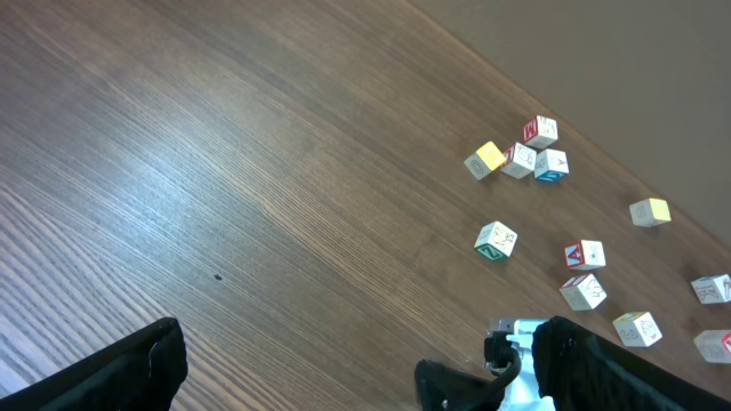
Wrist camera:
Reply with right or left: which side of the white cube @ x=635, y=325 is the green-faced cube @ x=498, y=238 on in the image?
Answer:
left
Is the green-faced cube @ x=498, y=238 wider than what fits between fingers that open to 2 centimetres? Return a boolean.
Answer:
true
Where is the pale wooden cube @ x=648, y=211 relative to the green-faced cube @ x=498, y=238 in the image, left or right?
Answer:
right
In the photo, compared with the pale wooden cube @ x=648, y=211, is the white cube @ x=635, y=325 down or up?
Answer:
down
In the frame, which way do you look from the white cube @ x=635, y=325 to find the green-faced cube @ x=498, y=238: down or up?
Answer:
up
